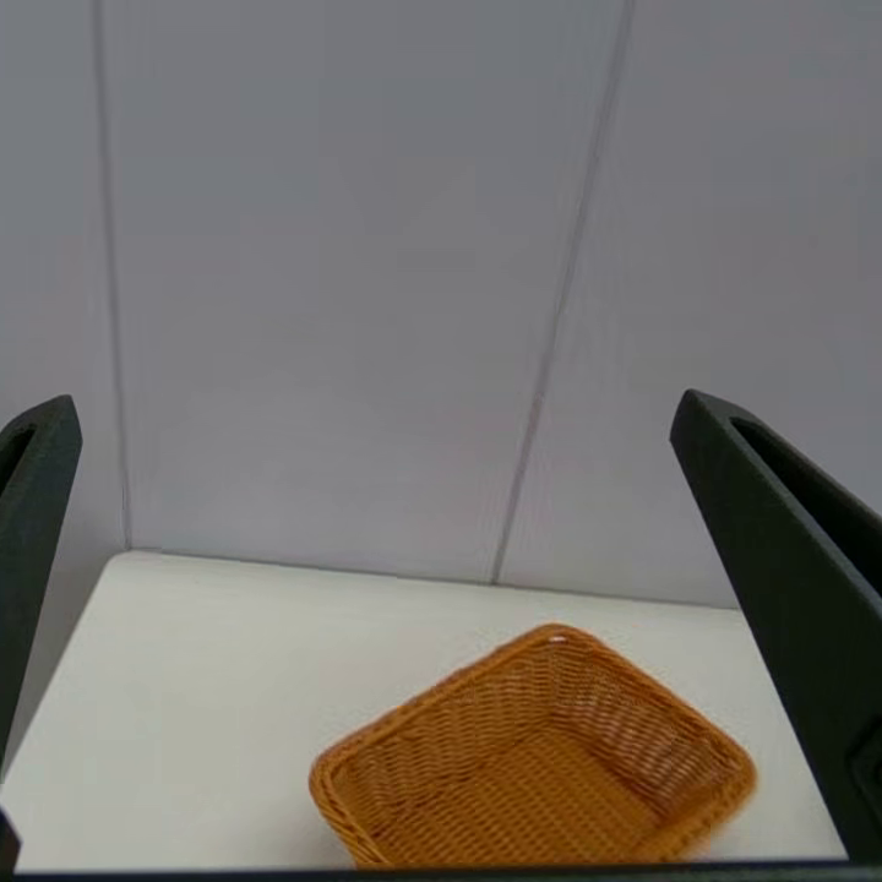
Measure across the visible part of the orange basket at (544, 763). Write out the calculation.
Real span ≈ 30.1 cm
Edge pixels: (330, 749), (733, 741)
Span in the image = sqrt((733 - 330)^2 + (749 - 741)^2) = 403 px
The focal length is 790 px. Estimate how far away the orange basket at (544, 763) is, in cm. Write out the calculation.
Depth = focal length * real span / span in the image = 790 * 30.1 / 403 = 59.0 cm
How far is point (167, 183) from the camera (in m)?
0.64
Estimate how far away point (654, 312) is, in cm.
68.6
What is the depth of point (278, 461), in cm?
78.4
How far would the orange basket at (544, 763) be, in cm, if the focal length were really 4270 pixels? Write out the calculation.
Depth = focal length * real span / span in the image = 4270 * 30.1 / 403 = 318.9 cm
